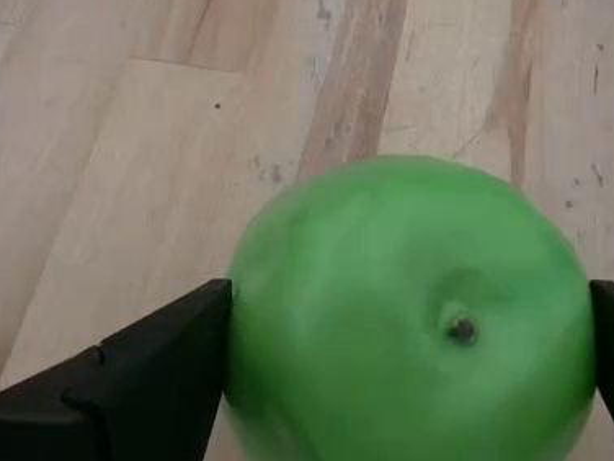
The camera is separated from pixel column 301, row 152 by 0.154 meters.
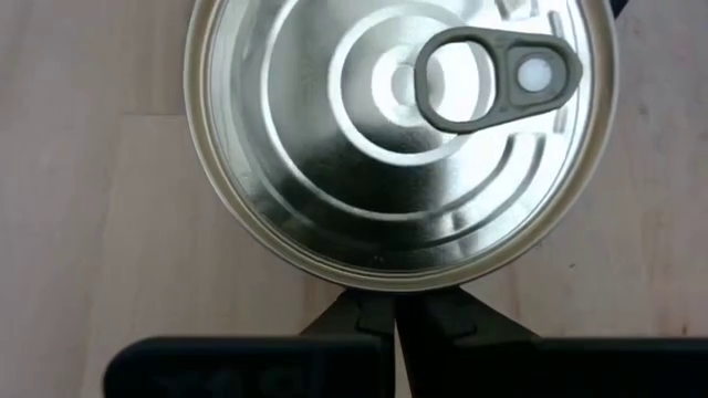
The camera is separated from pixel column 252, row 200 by 0.083 meters.
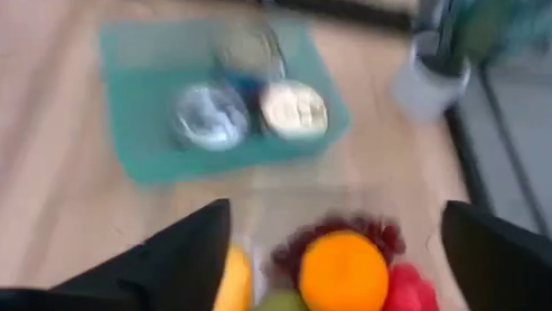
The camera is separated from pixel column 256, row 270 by 0.362 meters.
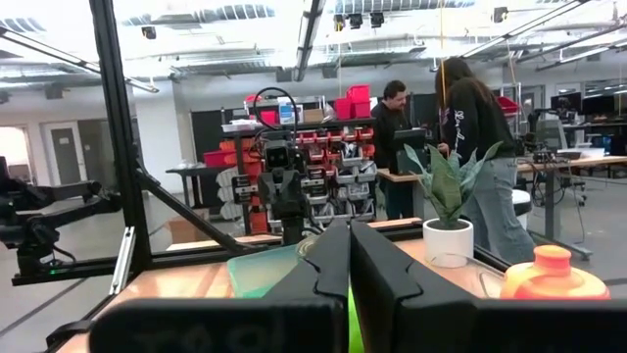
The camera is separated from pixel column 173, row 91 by 4.678 meters.
